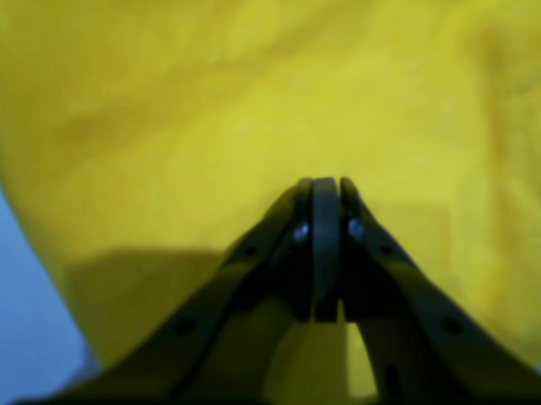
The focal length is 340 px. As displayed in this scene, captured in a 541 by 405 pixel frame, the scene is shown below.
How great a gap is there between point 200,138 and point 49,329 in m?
0.083

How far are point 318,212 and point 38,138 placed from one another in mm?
94

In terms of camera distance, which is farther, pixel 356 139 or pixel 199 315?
pixel 356 139

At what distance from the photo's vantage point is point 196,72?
5.07 inches

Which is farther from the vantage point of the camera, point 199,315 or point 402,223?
point 402,223

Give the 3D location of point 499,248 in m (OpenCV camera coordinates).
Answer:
(0.106, 0.021, 0.141)

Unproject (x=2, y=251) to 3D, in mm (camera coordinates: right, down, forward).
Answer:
(-85, 16, 121)

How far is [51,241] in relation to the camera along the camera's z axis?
125mm

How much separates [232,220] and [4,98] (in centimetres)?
8.0

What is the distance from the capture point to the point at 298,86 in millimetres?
136

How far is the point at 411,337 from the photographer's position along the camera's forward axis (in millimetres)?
62

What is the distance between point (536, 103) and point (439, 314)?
0.461 feet

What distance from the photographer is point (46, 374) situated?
12.6 centimetres

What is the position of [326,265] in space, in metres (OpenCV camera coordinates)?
(0.016, 0.018, 0.094)

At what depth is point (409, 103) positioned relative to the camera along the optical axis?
0.139 m

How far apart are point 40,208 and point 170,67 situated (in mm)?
64

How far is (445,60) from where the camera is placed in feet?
0.455

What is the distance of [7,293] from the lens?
0.122 meters

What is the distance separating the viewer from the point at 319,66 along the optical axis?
136 millimetres

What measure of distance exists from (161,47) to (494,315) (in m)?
0.177

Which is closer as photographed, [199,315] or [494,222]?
[199,315]
